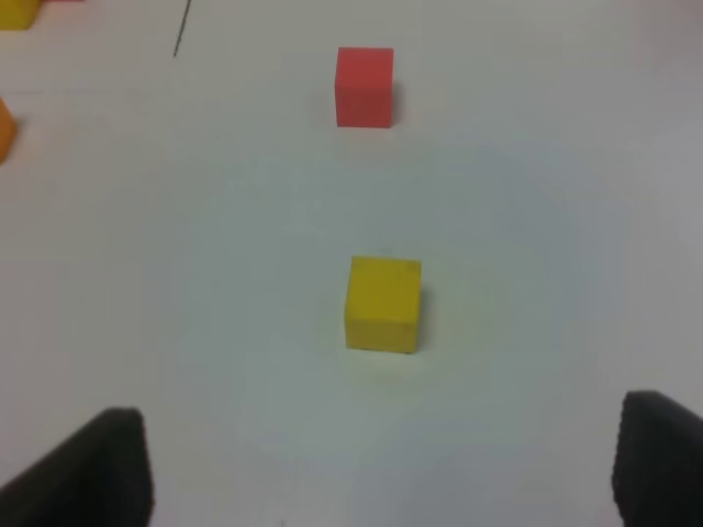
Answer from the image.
Relative to where the red cube at (363, 87) is in the frame, is the yellow cube at (383, 304) up or down?
Answer: down
Does the red cube at (363, 87) measure more than 2cm in width? (Y/N)
Answer: Y.
